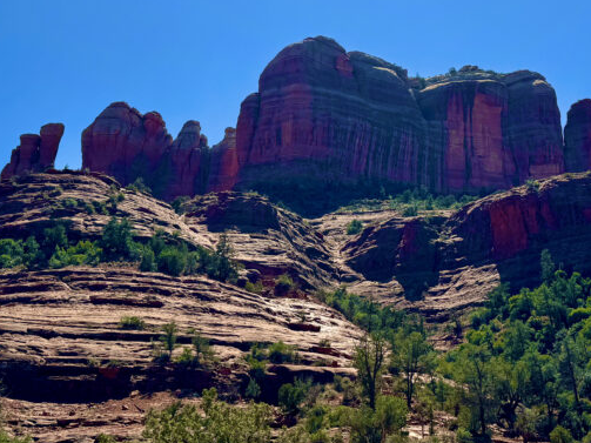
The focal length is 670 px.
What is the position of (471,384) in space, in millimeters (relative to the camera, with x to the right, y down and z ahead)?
(12203, 11178, 46234)

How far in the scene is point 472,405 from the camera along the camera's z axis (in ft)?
142

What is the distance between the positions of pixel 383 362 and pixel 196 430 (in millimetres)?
39936

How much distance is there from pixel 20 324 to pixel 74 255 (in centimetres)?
2047

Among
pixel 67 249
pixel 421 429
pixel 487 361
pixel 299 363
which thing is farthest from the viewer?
pixel 67 249

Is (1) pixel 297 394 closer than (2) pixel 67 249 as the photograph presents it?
Yes

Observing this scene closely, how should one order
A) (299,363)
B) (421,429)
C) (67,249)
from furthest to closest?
(67,249), (299,363), (421,429)

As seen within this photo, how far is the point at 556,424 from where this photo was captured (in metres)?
45.8

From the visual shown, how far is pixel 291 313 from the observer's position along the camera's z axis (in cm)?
6468

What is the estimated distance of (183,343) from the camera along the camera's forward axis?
162ft

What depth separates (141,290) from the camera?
58.8m

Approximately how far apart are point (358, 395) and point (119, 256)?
37.2 meters

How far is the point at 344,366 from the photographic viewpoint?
5168 centimetres

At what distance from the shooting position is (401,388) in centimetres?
4739

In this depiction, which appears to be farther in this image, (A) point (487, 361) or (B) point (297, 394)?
(A) point (487, 361)

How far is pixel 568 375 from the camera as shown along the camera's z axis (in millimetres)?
51258

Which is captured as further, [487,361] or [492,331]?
[492,331]

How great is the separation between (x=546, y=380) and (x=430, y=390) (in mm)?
11001

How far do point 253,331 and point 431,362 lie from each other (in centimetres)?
1428

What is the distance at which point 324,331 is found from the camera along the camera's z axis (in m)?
61.9

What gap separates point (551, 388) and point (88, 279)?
126 ft

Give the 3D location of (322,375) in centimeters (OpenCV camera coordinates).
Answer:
(206, 1065, 4805)

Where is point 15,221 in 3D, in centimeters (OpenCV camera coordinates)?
(-2995, -21, 7712)
